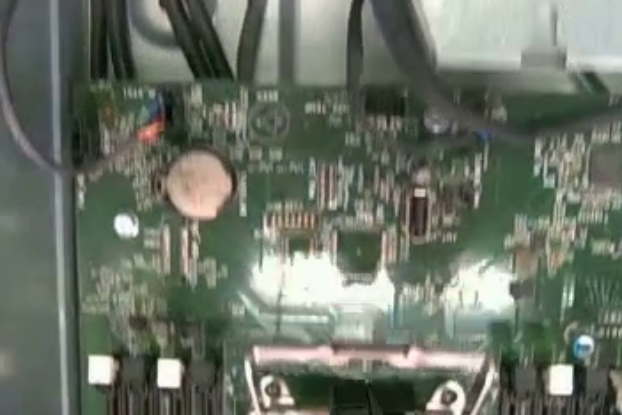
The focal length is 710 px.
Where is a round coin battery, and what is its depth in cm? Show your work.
Location: (197, 181)
Endpoints: (174, 160), (222, 208)
Apparent span = sqrt((222 - 174)^2 + (208 - 160)^2) = 68 px
Real span ≈ 2.0 cm
Distance from the camera = focal length * real span / apparent span = 710 * 2.0 / 68 = 20.9 cm
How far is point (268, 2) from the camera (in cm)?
22.6
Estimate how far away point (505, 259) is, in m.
0.220
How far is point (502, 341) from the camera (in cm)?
22.3
